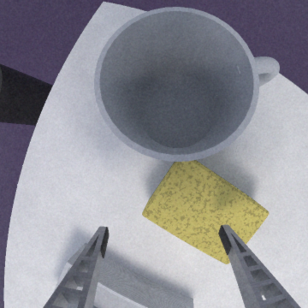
**Question:** Out of the sponge at pixel column 203, row 208 and the mug at pixel column 179, row 84, which is closer in?
**Answer:** The sponge is closer.

**Question:** I want to know how far pixel column 68, row 158 is from the camera.
**Answer:** Pixel column 68, row 158 sits about 0.20m away.

**Question:** How far does pixel column 44, row 55 lie from the point of view of this shot?
**Answer:** 0.89m.

**Question:** I want to know how far pixel column 290, row 122 is from the camera.
**Answer:** About 0.17m from the camera.

